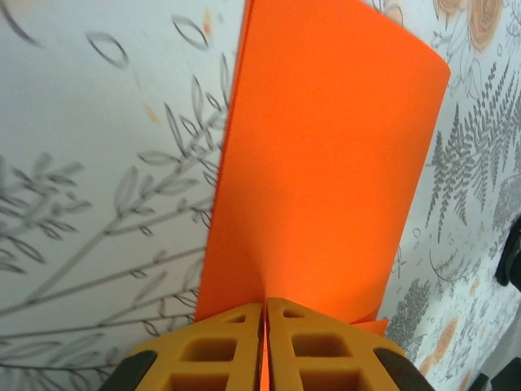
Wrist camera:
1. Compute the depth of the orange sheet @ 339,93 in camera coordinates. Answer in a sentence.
The range from the camera to the orange sheet @ 339,93 is 9.2 centimeters.
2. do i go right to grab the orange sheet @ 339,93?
yes
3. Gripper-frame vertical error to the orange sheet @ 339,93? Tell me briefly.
You'd move 5.9 centimeters up.
